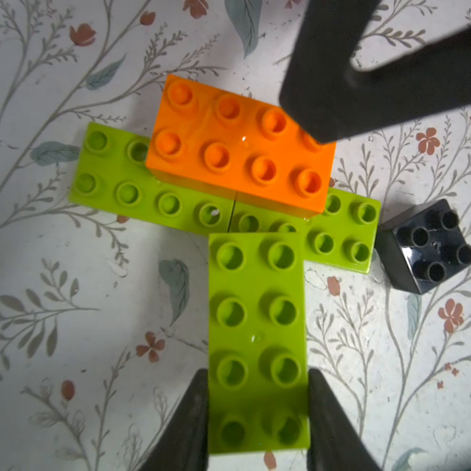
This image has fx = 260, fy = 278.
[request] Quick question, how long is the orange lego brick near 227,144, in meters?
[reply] roughly 0.06 m
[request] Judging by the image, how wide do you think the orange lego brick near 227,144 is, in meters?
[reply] roughly 0.03 m
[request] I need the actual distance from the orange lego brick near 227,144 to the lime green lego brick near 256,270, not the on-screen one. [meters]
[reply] roughly 0.04 m
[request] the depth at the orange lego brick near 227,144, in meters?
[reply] roughly 0.09 m
